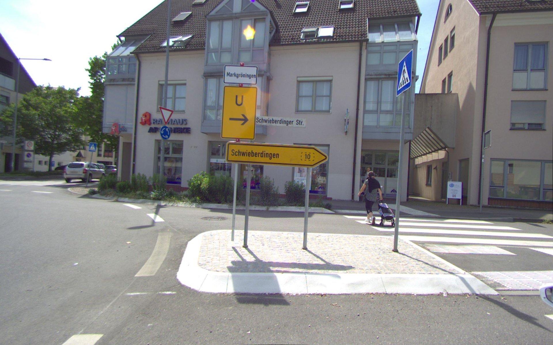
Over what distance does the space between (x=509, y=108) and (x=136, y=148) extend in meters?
19.9

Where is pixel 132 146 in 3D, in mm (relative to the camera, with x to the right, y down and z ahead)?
(-8539, -1572, 16517)

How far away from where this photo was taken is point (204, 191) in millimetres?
11111

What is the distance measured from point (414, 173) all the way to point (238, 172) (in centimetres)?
1724

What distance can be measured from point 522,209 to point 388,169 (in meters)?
7.00

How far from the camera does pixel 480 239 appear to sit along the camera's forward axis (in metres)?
6.30

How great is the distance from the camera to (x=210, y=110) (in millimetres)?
14931

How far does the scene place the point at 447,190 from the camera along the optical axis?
14.8 m

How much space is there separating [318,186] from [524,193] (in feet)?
32.7

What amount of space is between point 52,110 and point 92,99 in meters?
8.75

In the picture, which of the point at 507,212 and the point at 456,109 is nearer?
the point at 507,212

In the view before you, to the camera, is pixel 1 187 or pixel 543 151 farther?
pixel 1 187

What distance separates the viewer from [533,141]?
13.6 m

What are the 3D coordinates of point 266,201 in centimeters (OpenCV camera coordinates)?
(-46, 97, 1079)

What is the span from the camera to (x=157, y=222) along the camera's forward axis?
7225 mm

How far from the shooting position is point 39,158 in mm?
36014

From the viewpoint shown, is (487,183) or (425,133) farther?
(425,133)

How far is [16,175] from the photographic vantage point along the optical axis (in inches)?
970

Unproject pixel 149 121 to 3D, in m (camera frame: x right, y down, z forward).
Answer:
(-7.42, -2.94, 16.36)

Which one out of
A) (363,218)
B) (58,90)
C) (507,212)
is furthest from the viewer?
(58,90)

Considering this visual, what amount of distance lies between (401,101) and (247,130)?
8.83 feet

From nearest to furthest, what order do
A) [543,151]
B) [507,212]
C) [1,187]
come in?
[507,212], [543,151], [1,187]

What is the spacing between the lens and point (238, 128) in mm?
4879
